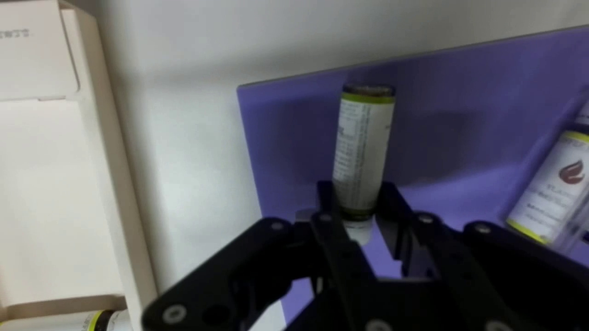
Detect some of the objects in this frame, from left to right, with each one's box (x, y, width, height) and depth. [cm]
- white box: [0, 0, 156, 331]; 18.0 cm
- purple mat: [237, 27, 352, 250]; 17.6 cm

